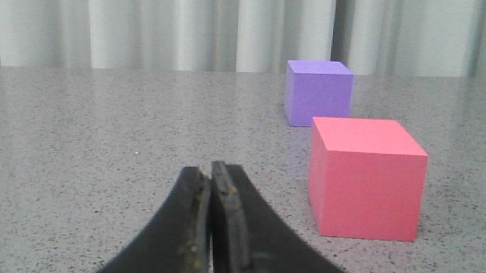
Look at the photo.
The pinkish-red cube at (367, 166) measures 0.078 m across.
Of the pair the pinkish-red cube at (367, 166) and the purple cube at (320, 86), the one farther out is the purple cube.
